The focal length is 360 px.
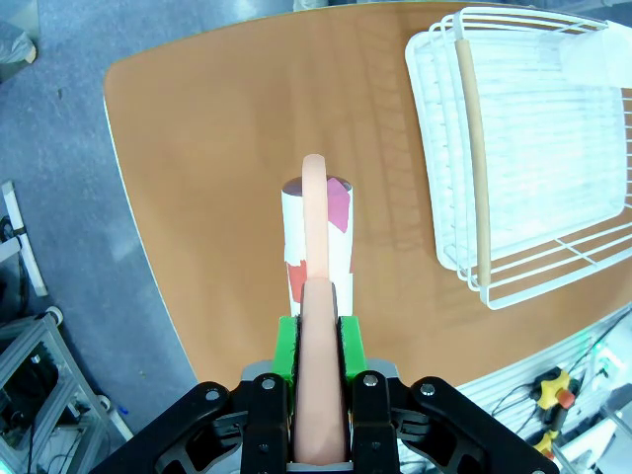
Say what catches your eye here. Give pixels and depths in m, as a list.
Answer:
- table [217,147]: 0.393 m

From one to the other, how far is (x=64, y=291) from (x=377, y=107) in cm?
144.6

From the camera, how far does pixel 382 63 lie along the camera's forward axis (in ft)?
1.27

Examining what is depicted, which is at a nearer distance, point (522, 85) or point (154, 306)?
point (522, 85)

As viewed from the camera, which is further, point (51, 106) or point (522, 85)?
point (51, 106)

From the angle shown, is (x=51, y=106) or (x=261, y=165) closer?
(x=261, y=165)

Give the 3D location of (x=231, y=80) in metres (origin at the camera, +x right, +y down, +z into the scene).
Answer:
(-0.096, -0.184, 0.371)

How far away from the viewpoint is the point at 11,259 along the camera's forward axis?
1147 mm

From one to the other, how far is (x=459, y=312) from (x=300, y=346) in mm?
436

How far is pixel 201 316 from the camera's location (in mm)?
454

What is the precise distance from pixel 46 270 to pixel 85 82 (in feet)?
2.54

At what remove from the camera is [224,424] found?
0.10 meters

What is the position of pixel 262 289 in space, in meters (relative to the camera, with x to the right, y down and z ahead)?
(-0.069, 0.060, 0.453)

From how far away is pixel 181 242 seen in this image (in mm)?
421

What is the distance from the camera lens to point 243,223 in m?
0.42

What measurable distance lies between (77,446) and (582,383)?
6.298 ft

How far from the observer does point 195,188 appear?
1.322ft

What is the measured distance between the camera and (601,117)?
443mm
